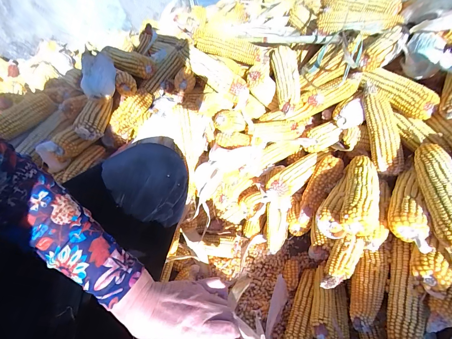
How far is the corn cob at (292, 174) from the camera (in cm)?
58.6
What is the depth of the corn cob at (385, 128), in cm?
51.5
